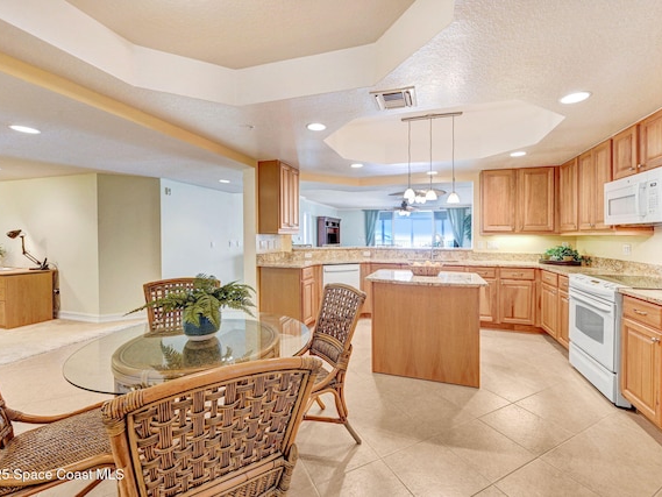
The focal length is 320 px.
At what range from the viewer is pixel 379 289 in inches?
118

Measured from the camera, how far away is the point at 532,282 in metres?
4.12

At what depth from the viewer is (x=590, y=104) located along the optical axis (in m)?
2.34

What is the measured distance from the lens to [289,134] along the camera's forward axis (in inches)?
122

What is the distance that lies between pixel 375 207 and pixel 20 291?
8.71 m

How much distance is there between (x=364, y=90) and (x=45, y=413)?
3.22m

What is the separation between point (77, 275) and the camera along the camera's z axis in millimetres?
5081

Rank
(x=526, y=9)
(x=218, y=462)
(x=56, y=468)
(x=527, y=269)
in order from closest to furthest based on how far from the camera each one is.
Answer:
(x=218, y=462)
(x=56, y=468)
(x=526, y=9)
(x=527, y=269)

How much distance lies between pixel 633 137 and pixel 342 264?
3.40 m

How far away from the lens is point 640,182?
243cm

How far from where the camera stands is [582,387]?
8.80ft

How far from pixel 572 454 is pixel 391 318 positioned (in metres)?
1.51

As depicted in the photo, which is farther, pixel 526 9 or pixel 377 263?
pixel 377 263

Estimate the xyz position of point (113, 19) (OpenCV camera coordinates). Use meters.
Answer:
(-1.23, -1.29, 1.86)

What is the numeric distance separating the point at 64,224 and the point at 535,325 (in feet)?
22.9

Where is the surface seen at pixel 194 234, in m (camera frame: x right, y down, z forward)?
(-2.51, -0.26, 6.04)

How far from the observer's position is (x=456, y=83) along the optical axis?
6.69ft

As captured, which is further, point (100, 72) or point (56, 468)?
point (100, 72)

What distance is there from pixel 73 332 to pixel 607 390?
600cm

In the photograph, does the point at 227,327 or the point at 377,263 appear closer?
the point at 227,327

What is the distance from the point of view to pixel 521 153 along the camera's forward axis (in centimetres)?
366

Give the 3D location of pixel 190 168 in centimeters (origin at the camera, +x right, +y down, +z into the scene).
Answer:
(-189, -108, 440)

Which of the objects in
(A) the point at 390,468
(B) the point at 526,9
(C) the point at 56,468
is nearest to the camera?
(C) the point at 56,468
